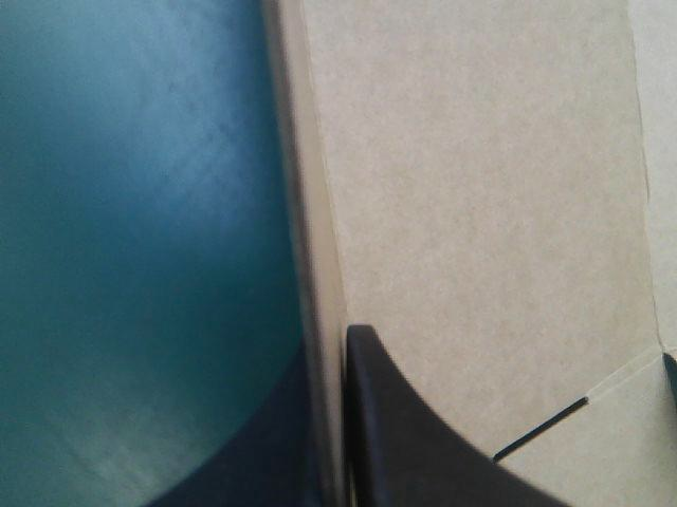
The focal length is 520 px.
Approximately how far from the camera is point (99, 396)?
0.219 meters

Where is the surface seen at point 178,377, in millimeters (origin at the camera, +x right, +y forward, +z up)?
(-66, 224, -64)

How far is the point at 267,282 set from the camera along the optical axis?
230 mm

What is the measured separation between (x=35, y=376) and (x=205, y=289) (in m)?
0.075

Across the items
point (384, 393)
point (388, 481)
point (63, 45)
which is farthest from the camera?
point (63, 45)

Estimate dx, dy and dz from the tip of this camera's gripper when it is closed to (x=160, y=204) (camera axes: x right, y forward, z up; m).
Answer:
(-0.075, 0.103, 0.041)

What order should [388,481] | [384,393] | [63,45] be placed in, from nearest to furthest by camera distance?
[388,481], [384,393], [63,45]

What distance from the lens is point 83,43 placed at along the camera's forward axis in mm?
217

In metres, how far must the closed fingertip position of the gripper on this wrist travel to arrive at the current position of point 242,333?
0.117

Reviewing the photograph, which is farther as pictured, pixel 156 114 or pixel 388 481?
pixel 156 114

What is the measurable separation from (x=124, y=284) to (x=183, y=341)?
0.113 ft

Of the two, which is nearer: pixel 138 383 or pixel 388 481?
pixel 388 481

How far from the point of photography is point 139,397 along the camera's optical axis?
22.1 cm

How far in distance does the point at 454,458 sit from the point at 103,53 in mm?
213

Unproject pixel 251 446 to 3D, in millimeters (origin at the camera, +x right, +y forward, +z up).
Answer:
(-11, 72, -30)

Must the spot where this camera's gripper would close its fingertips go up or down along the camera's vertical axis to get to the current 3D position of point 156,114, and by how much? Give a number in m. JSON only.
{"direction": "up", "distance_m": 0.079}

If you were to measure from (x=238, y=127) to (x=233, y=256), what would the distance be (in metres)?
0.056

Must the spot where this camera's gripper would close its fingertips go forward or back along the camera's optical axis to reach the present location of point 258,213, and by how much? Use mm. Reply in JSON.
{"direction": "forward", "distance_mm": 109}

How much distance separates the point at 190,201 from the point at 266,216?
0.033 m

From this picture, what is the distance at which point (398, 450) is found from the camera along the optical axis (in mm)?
70

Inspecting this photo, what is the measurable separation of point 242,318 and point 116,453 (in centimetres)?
7.7

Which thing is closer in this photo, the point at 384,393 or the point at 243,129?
the point at 384,393

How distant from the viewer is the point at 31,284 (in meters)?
0.214

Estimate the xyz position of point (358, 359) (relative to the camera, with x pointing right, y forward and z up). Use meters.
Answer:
(0.004, 0.098, -0.025)

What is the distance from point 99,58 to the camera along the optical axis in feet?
0.716

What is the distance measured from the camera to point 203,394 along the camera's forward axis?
0.741ft

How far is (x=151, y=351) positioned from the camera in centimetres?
22.2
